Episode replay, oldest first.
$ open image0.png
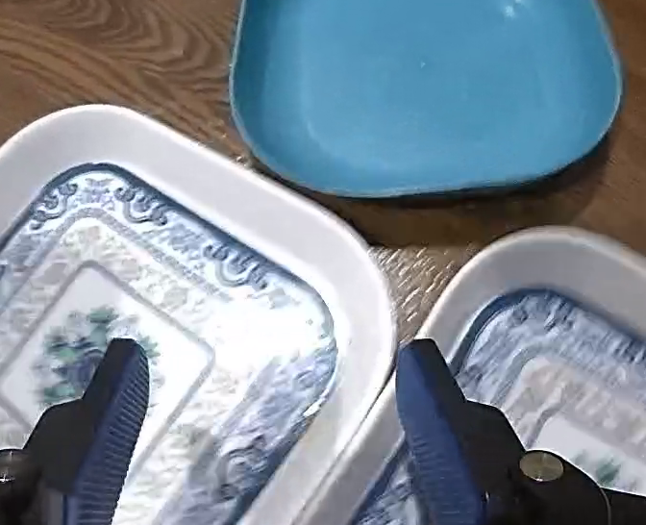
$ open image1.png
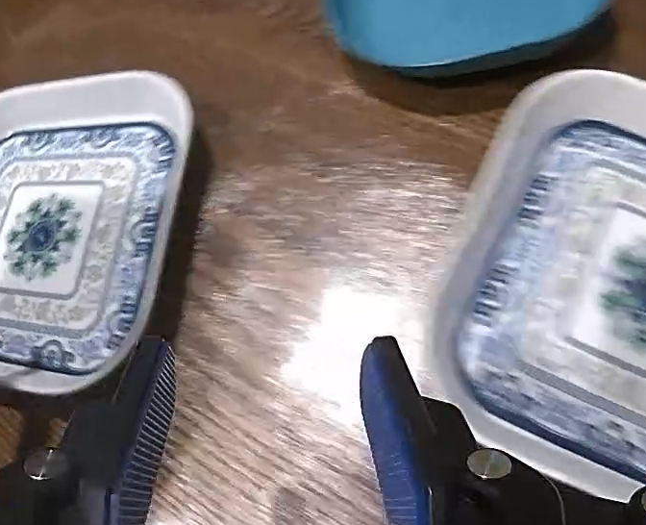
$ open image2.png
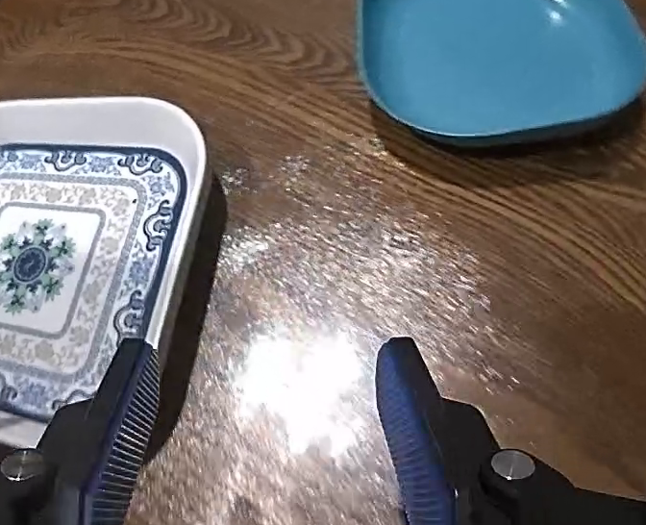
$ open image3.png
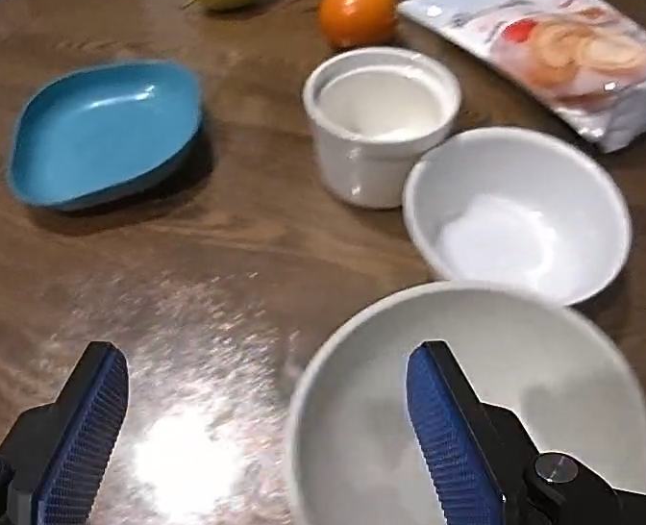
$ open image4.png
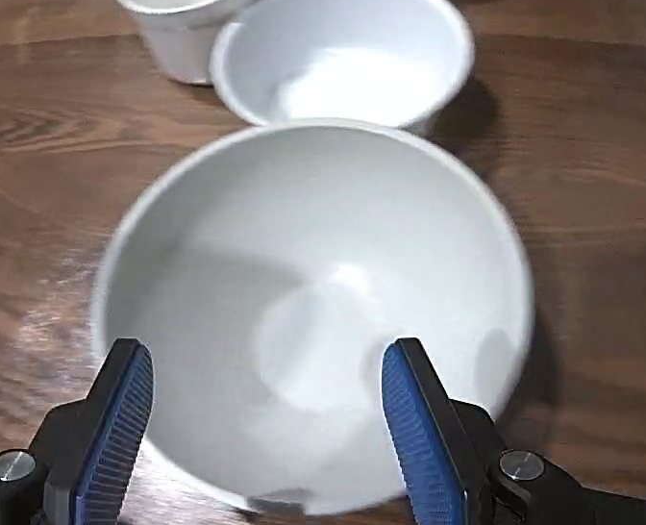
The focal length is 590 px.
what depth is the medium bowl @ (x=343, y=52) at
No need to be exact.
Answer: Somewhere near 30 cm.
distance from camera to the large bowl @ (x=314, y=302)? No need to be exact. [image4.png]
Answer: 24 cm or so.
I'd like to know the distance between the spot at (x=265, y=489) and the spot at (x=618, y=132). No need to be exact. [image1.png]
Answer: Looks like 19 cm.
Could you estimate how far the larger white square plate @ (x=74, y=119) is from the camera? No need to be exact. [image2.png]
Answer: 24 cm from the camera.
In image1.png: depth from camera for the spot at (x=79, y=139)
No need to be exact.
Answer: It's about 26 cm away.
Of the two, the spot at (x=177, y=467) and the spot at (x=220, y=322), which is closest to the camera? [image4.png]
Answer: The nearer one is the spot at (x=177, y=467).
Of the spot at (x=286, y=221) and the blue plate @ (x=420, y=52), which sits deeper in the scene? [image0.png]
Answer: The blue plate @ (x=420, y=52), it's more distant.
